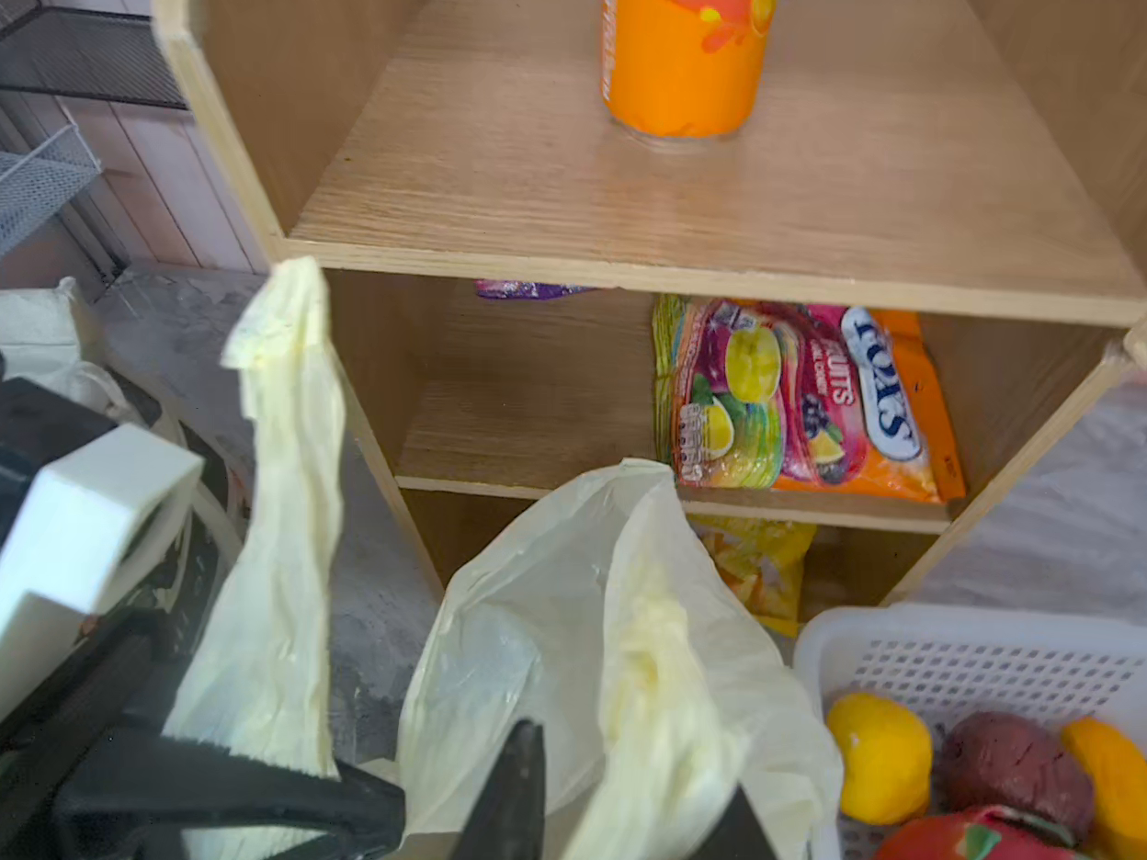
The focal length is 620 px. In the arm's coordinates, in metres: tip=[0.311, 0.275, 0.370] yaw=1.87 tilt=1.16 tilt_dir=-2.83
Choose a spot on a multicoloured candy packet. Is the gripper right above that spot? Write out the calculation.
Multicoloured candy packet: at (799, 400)
Where the gripper would land: (599, 749)
Gap right in the image ≈ 0.101 m
Gap up in the image ≈ 0.190 m
Image right, in the arm's axes = (cos(yaw), sin(yaw)) = (cos(1.87), sin(1.87)) = (-0.295, 0.956)
Image up, in the arm's axes = (-sin(yaw), cos(yaw)) = (-0.956, -0.295)
Move = gap right × image right + gap up × image up = 0.101 × (-0.295, 0.956) + 0.190 × (-0.956, -0.295) = (-0.211, 0.041) m
Goal = tip + move = (0.311, 0.275) + (-0.211, 0.041) = (0.100, 0.316) m
Distance to move = √((-0.211)² + 0.041²) = 0.215 m
Lined up (within 0.02 m)? 0.215 ≥ 0.02, so no
